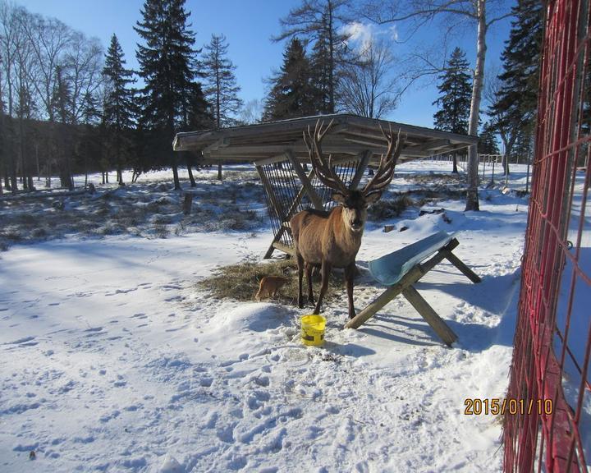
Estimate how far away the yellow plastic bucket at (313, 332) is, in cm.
421.5
